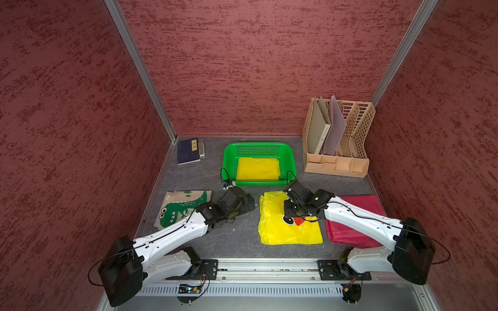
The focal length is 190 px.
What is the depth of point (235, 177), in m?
1.018
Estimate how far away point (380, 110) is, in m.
1.008
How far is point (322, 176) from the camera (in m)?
1.042
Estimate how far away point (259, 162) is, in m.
1.085
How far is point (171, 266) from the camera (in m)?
0.561
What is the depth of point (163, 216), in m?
0.847
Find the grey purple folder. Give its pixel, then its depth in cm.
(339, 121), 95.1 cm
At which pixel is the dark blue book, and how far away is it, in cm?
(187, 152), 113.5 cm
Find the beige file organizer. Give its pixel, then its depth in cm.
(335, 133), 101.5 cm
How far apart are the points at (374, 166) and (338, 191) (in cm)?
26.9
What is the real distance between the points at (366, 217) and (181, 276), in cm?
59.4
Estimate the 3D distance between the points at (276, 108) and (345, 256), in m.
0.791
